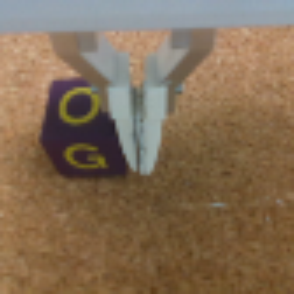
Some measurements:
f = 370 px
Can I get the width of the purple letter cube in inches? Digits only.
1.2
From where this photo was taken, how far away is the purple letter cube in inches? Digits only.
6.0
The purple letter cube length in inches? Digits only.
1.7
